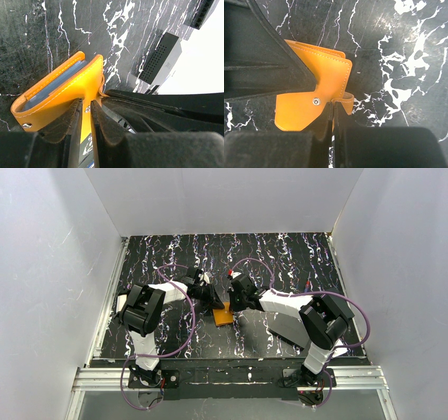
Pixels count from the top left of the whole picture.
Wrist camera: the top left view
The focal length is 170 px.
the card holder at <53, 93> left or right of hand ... Left
